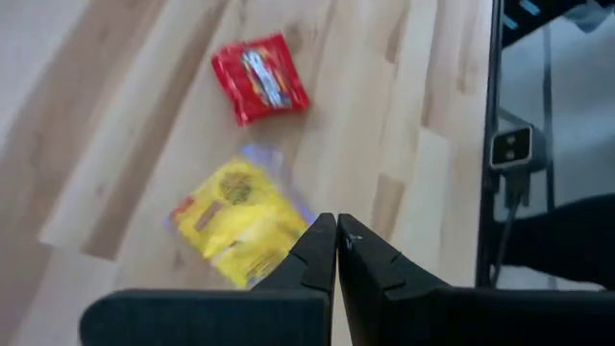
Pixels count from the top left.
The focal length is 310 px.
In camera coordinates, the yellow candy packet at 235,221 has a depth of 22.6 cm.
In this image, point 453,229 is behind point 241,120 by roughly 7.9 cm.
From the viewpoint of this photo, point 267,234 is 23.1 cm away.
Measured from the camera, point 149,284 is 20.4 cm away.
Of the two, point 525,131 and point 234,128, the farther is point 525,131.
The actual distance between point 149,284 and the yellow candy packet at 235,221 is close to 6.9 cm.
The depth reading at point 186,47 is 25.0 cm.
